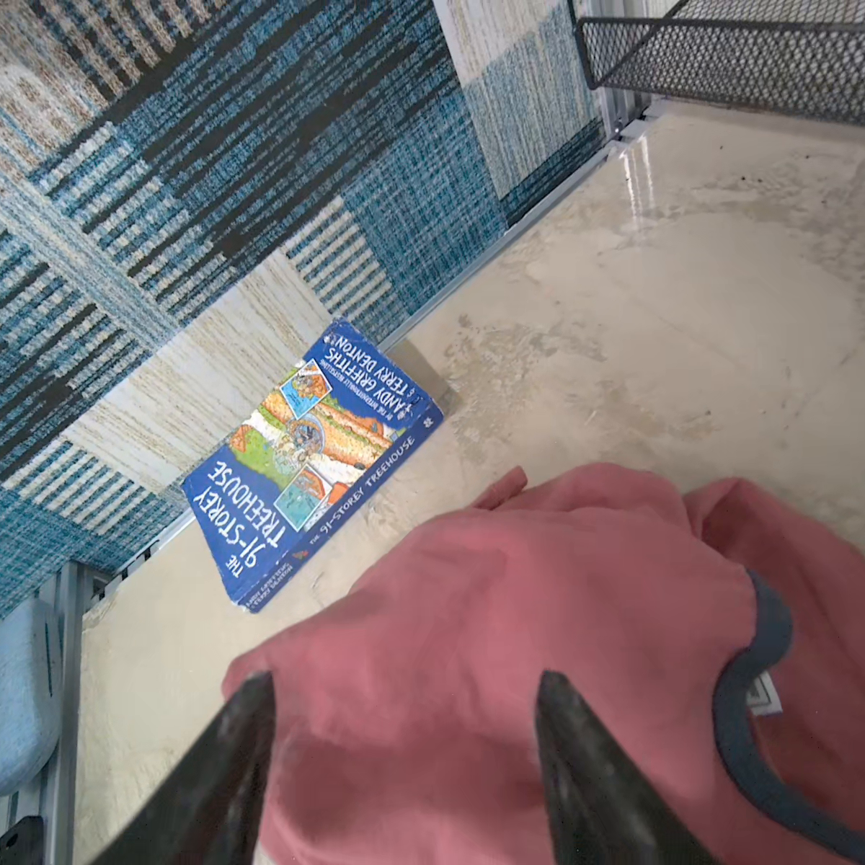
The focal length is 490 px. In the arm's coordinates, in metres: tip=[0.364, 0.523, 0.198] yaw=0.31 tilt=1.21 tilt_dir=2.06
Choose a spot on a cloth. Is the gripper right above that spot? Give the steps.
Cloth: pixel (543, 599)
Spot straight below the gripper: (530, 770)
Error right in the picture ≈ 0.016 m
Error up in the picture ≈ 0.049 m
Picture right, in the arm's axes = (cos(yaw), sin(yaw)) = (cos(0.31), sin(0.31)) = (0.952, 0.305)
Picture up, in the arm's axes = (-sin(yaw), cos(yaw)) = (-0.305, 0.952)
Move = error right × picture right + error up × picture up = 0.016 × (0.952, 0.305) + 0.049 × (-0.305, 0.952) = (0.000, 0.052) m
Goal = tip + move = (0.364, 0.523) + (0.000, 0.052) = (0.364, 0.575) m
Length of the move = √(0.000² + 0.052²) = 0.052 m
Lined up (within 0.02 m)? 0.052 ≥ 0.02, so no
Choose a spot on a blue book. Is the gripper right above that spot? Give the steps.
Blue book: pixel (311, 463)
Spot straight below the gripper: (530, 770)
Error right in the picture ≈ -0.148 m
Error up in the picture ≈ 0.201 m
Picture right, in the arm's axes = (cos(yaw), sin(yaw)) = (cos(0.31), sin(0.31)) = (0.952, 0.305)
Picture up, in the arm's axes = (-sin(yaw), cos(yaw)) = (-0.305, 0.952)
Move = error right × picture right + error up × picture up = -0.148 × (0.952, 0.305) + 0.201 × (-0.305, 0.952) = (-0.202, 0.146) m
Goal = tip + move = (0.364, 0.523) + (-0.202, 0.146) = (0.162, 0.669) m
Length of the move = √((-0.202)² + 0.146²) = 0.249 m
Lined up (within 0.02 m)? 0.249 ≥ 0.02, so no
